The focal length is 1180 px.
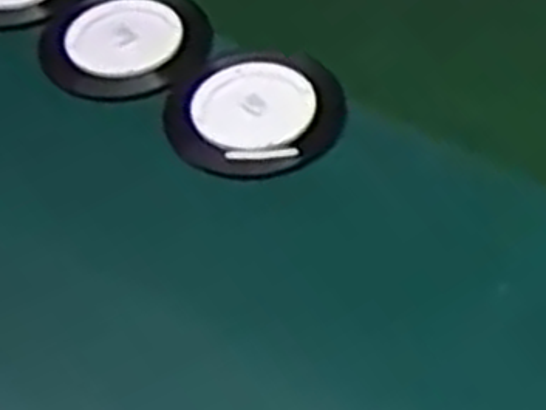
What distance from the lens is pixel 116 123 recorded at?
690 mm

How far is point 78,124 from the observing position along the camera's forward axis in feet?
2.29

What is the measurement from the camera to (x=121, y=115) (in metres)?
0.69

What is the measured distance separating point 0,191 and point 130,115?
0.09 m

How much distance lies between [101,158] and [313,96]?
0.13 m

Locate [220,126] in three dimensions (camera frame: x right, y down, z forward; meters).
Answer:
(-0.029, -0.044, 0.663)

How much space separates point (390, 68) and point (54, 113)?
0.665ft

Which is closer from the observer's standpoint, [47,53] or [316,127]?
[316,127]

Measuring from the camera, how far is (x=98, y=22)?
733mm

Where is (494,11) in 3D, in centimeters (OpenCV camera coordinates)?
(12.1, -10.6, 63.5)

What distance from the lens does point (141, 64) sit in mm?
709

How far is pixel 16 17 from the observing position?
2.467 ft

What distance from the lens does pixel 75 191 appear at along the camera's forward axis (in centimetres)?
68.7

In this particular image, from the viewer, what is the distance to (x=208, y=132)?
664mm

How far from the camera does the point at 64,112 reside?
704 millimetres

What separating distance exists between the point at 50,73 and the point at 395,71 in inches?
8.40

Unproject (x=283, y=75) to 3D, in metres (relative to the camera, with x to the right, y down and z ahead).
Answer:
(0.006, -0.075, 0.681)

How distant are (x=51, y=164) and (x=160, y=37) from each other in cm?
10.1

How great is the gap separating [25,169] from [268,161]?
149mm
